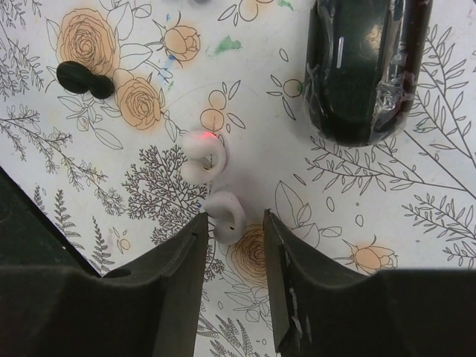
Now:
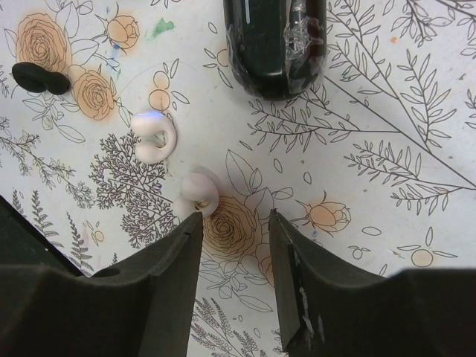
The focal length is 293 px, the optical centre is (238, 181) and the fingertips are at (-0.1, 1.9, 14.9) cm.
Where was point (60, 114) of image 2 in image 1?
[98, 117]
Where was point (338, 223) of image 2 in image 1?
[383, 268]
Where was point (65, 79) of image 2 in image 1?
[109, 83]
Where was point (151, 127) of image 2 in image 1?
[203, 149]
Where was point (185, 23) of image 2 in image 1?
[254, 45]
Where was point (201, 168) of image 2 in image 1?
[247, 194]
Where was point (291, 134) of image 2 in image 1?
[351, 176]
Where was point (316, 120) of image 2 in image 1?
[379, 165]
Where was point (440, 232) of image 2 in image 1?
out of view
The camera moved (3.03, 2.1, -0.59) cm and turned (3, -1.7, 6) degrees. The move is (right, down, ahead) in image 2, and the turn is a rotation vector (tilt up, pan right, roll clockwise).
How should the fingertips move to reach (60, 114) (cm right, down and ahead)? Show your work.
Match in image 1: (98, 117)
Lens distortion: small
Corrected for the turn = (98, 117) rotated by (-3, 1.7, -6) degrees = (105, 148)
Parallax in x = 105 - 60 = 45 px
Pixels from centre = 105 - 238 = -133 px
Depth = (focal length * move right - pixels from centre * move ahead) / parallax = (293 * 3.03 - (-133) * (-0.59)) / 45 = (887.79 - 78.47) / 45 = 809.32 / 45 = 18.0 cm
Right of the camera = (x - centre x) * depth / focal length = (60 - 238) * 18.0 / 293 = -10.9 cm
Down from the camera = (y - centre y) * depth / focal length = (114 - 181) * 18.0 / 293 = -4.1 cm
From the fingertips = (right, down, depth) - fingertips = (-10.9, -4.1, 18.0) - (-0.1, 1.9, 14.9) = (-10.8, -6.0, 3.1) cm
If I closed now, would that point be between the fingertips? no
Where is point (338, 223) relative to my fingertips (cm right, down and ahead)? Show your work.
Match in image 1: (383, 268)
Lens distortion: small
Corrected for the turn = (383, 268) rotated by (-3, 1.7, -6) degrees = (406, 270)
Parallax in x = 406 - 338 = 68 px
Pixels from centre = 406 - 238 = 168 px
Depth = (focal length * move right - pixels from centre * move ahead) / parallax = (293 * 3.03 - 168 * (-0.59)) / 68 = (887.79 - (-99.12)) / 68 = 986.91 / 68 = 14.5 cm
Right of the camera = (x - centre x) * depth / focal length = (338 - 238) * 14.5 / 293 = 4.9 cm
Down from the camera = (y - centre y) * depth / focal length = (223 - 181) * 14.5 / 293 = 2.1 cm
From the fingertips = (right, down, depth) - fingertips = (4.9, 2.1, 14.5) - (-0.1, 1.9, 14.9) = (5.0, 0.2, -0.4) cm
If I closed now, would that point be between the fingertips? no
